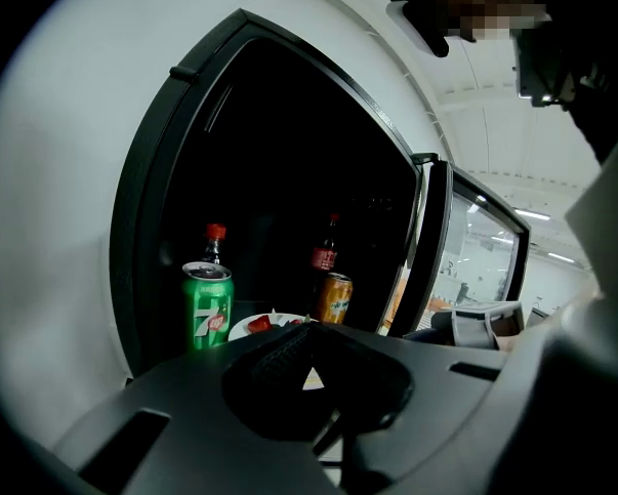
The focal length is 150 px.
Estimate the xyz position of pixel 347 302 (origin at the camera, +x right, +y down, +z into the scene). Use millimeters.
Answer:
(76, 109, 290)

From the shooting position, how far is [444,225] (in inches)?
8.09

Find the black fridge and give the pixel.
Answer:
(145, 249)

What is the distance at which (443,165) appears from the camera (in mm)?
204

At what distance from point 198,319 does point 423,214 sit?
1.169 ft

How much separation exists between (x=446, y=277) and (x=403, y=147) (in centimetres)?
296.7

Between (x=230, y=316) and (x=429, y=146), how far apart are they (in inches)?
90.55

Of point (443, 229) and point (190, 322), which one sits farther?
point (443, 229)

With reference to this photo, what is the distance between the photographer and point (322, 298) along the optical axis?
290 mm

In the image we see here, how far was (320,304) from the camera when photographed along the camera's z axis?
29.1cm

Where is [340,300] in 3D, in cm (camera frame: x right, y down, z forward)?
(5.9, 10.0, 27.9)

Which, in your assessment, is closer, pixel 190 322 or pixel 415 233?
pixel 190 322

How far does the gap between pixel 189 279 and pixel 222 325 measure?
6.1 cm

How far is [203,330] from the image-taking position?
127 mm

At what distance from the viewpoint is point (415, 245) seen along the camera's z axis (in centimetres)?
26.5

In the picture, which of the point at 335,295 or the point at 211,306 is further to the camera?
the point at 335,295

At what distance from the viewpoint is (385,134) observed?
0.175 meters

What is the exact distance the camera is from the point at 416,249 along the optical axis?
24.9cm
